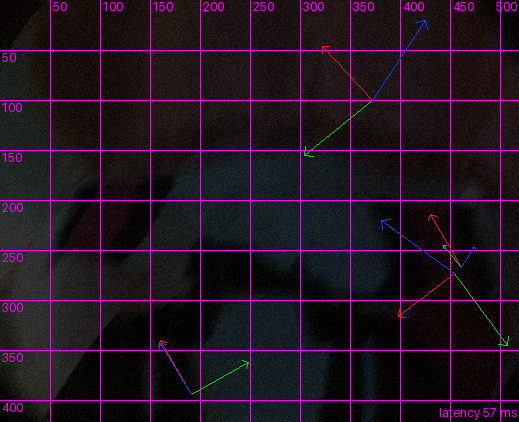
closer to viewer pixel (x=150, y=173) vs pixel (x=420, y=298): Pixel (x=420, y=298)
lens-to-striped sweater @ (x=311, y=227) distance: 219 mm
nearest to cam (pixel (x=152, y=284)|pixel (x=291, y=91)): Pixel (x=152, y=284)
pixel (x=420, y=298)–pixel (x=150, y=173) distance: 410 mm
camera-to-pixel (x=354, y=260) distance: 188 mm
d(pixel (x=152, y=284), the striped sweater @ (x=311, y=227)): 189 mm
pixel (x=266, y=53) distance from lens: 175 mm
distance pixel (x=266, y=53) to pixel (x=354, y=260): 250 mm
